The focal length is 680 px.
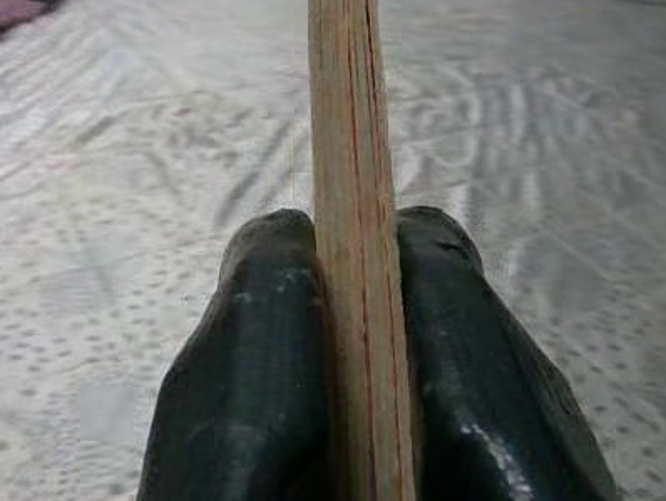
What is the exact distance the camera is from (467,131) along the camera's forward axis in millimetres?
818

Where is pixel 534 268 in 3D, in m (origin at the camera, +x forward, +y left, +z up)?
(0.612, -0.177, -0.016)

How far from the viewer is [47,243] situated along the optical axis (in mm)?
566

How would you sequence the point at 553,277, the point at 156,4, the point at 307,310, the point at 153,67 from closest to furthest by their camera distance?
the point at 307,310 → the point at 553,277 → the point at 153,67 → the point at 156,4

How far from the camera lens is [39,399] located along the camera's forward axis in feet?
1.447

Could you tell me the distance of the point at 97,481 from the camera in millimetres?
401

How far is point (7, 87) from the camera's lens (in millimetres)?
793

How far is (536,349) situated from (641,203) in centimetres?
72.9

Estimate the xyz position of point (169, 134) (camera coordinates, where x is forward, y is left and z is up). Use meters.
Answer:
(0.736, 0.179, 0.127)

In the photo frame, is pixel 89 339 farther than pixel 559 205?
No

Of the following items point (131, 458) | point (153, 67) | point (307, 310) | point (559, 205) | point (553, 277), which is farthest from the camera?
point (153, 67)

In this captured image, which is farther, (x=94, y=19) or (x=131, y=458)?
(x=94, y=19)

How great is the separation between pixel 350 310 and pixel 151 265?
1.670 ft

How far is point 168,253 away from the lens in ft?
1.875

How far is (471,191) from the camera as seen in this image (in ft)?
2.319

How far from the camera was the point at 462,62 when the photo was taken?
39.30 inches

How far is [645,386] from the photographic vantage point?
517 millimetres

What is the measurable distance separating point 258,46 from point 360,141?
94.4cm

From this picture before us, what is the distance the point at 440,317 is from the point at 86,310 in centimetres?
48.5

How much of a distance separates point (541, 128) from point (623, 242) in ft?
0.764

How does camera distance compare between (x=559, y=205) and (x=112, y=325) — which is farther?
(x=559, y=205)

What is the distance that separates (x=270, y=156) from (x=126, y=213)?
0.175 meters

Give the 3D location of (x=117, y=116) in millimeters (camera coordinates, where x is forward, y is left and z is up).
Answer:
(760, 246, 153)
